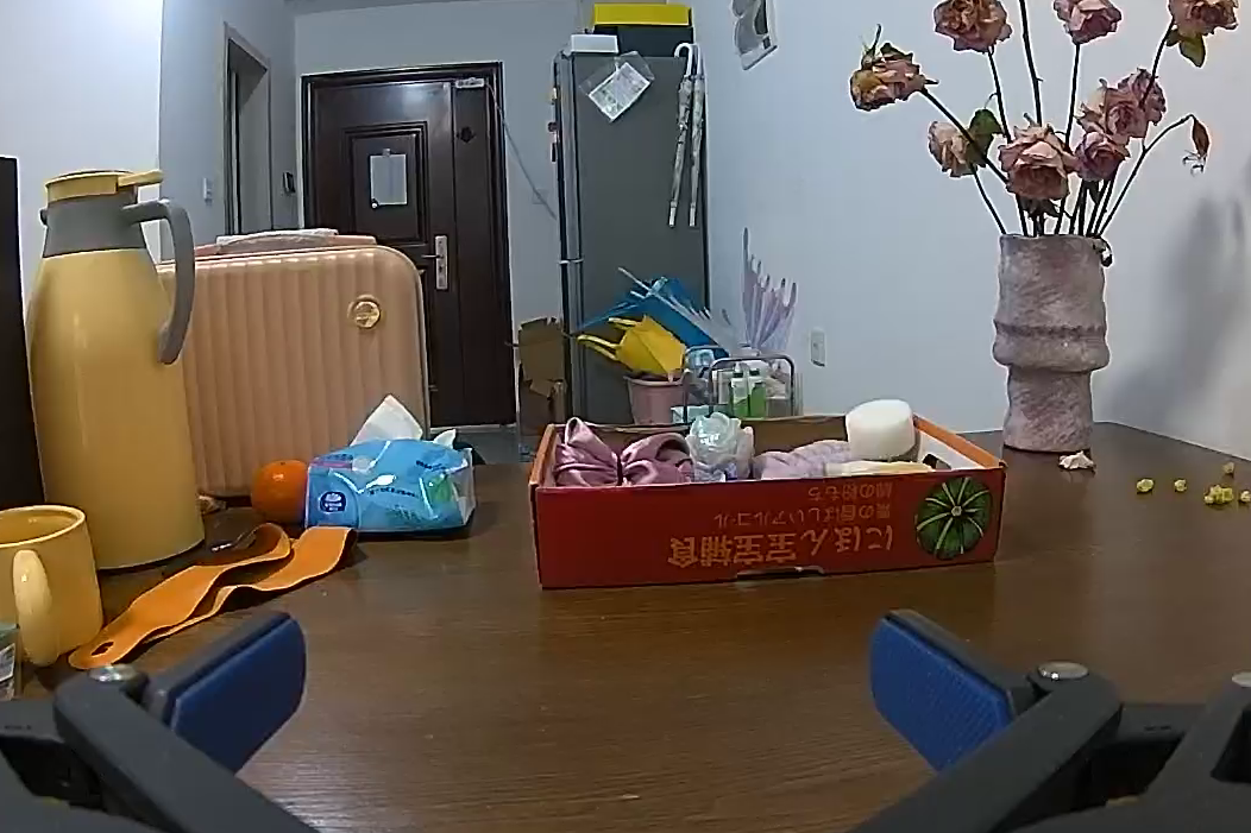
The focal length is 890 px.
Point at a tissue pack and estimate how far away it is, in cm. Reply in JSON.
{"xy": [390, 486], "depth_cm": 69.1}
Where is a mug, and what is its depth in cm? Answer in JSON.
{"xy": [25, 566], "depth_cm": 41.7}
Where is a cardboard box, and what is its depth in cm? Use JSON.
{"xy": [768, 542], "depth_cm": 56.8}
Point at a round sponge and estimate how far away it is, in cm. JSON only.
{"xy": [881, 427], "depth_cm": 71.2}
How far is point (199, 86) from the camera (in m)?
3.072
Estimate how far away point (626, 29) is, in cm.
331.6
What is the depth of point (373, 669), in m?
0.461
